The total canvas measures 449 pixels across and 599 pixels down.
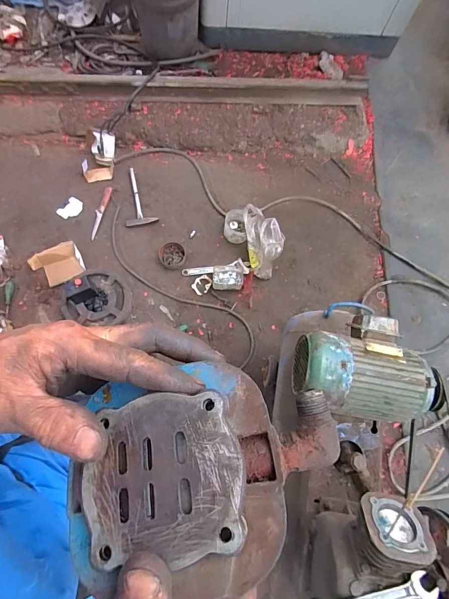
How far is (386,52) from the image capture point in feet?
5.926

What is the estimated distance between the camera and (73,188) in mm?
1489

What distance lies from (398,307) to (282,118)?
96.8 cm

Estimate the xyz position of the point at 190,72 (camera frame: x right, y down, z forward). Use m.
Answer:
(-0.159, -1.047, 1.627)

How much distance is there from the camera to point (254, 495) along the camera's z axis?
19.0 centimetres

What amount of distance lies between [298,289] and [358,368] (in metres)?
0.741

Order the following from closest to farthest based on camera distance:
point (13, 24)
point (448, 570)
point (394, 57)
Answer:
point (448, 570), point (13, 24), point (394, 57)

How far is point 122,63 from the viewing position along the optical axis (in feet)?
5.293

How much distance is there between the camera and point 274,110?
5.116 feet

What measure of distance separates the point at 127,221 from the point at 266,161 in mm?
682

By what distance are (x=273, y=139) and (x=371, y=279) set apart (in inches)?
29.88

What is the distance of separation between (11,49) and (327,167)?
1571mm

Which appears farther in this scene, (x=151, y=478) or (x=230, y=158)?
(x=230, y=158)

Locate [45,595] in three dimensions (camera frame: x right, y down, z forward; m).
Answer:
(-0.134, 0.221, 0.263)

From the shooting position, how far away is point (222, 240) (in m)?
1.479

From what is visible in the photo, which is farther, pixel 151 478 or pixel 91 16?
pixel 91 16

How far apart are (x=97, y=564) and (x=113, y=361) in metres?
0.100

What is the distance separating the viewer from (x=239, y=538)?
17.1 cm

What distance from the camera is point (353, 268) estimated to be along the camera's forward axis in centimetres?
149.9

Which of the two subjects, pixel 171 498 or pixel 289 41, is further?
pixel 289 41

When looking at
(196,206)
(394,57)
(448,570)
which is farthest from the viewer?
(394,57)

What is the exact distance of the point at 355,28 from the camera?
1.701 metres

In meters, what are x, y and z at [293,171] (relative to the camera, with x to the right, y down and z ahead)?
(0.317, -0.589, 1.616)
